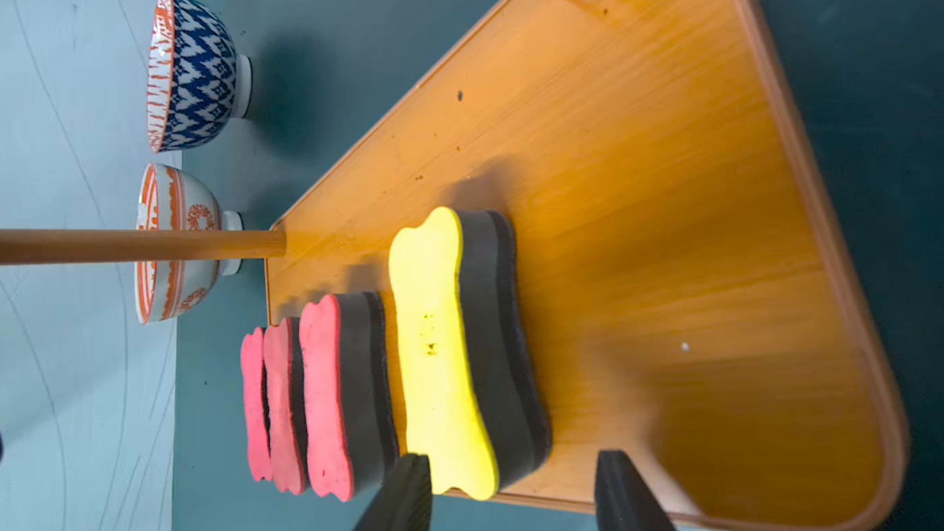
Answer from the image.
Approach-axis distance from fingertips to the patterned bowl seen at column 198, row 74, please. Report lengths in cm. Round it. 27 centimeters or so.
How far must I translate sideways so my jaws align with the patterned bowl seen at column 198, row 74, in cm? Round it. For the patterned bowl seen at column 198, row 74: 21 centimeters to the left.
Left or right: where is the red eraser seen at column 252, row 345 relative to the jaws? I'd say left.
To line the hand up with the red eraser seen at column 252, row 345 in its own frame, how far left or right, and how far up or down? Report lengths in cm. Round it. The in-plane displacement from the gripper axis to the red eraser seen at column 252, row 345 amounts to 13 centimeters to the left and 7 centimeters down.
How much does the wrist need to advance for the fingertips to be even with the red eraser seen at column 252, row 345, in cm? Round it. It's 12 centimeters.
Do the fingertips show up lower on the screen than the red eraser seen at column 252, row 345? Yes.
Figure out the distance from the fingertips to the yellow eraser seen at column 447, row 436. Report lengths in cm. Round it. Distance is 3 centimeters.
